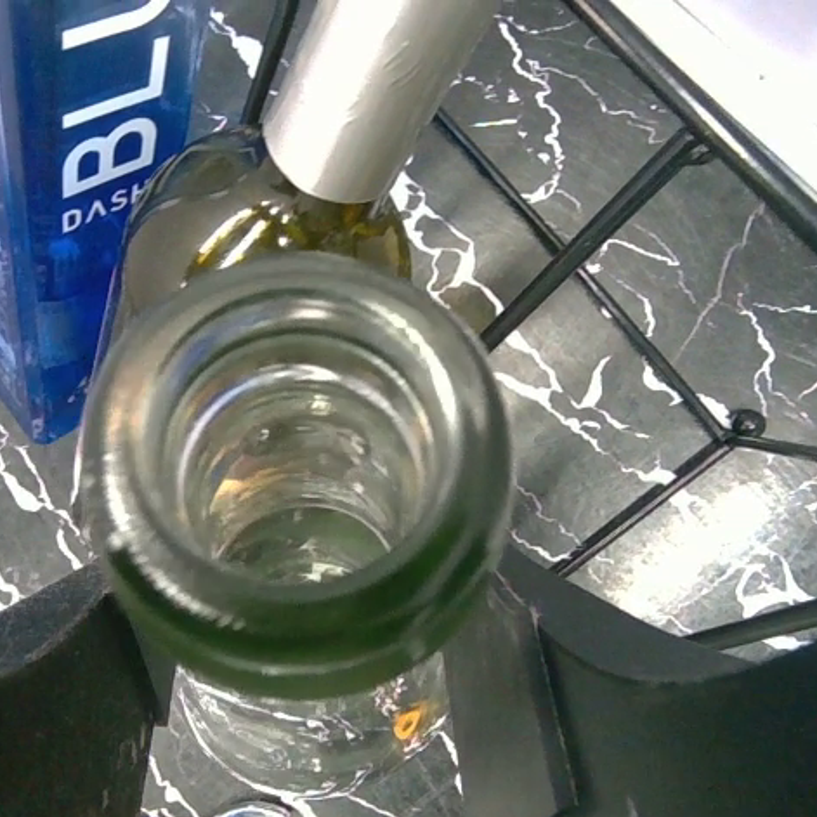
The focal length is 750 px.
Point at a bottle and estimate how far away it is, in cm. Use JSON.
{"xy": [294, 486], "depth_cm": 13.2}
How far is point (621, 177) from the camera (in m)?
0.307
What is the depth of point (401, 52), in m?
0.126
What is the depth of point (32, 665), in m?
0.070
